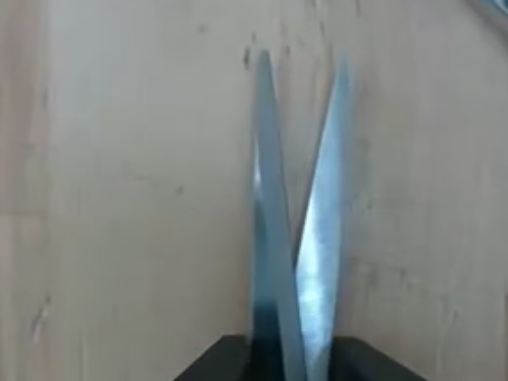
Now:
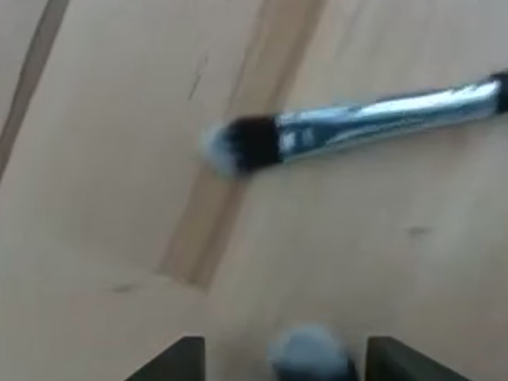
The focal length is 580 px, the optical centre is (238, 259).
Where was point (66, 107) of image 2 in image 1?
out of view
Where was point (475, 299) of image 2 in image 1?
out of view
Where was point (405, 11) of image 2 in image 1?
out of view
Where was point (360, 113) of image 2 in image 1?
out of view
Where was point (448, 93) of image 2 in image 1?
out of view
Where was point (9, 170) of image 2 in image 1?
out of view
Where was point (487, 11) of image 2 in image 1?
out of view
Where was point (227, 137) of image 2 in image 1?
out of view
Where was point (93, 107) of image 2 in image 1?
out of view
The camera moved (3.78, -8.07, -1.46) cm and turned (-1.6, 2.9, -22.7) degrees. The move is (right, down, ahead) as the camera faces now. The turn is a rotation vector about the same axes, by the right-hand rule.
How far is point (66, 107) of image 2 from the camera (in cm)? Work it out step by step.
Same point in image 1: out of view, so can't triangulate
Depth by eye ~ 10.6 cm
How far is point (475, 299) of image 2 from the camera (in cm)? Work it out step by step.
Same point in image 1: out of view, so can't triangulate
Depth by eye ~ 11.8 cm
